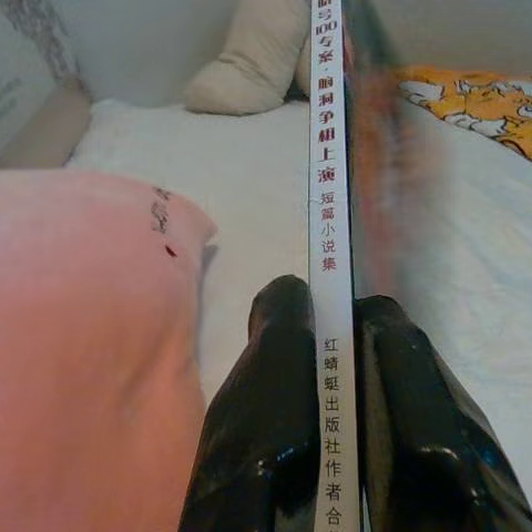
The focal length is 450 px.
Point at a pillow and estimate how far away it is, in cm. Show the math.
Position in the image: (246, 82)
Endpoints: (225, 46), (293, 75)
Size in pixels = sqrt((293 - 225)**2 + (75 - 46)**2) = 74 px
Physical size ~ 16.5 cm
Depth = focal length * physical size / size in pixels = 450 * 16.5 / 74 = 100.3 cm
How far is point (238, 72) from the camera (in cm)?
98.0
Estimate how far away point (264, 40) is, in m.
0.986
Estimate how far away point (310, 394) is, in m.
0.065
